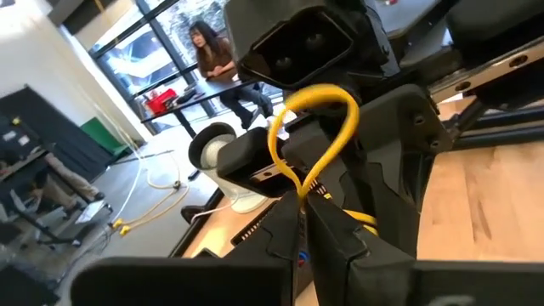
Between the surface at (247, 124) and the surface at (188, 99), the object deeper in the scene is the surface at (247, 124).
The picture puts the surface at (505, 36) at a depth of 4 inches.
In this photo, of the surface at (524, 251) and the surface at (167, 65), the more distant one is the surface at (167, 65).
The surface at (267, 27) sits 4 inches from the camera.
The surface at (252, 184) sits 8 inches from the camera.
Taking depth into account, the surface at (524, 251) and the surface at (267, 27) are 15 inches apart.
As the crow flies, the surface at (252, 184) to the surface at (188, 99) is 97 inches.
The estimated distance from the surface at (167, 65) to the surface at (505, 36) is 179 inches.
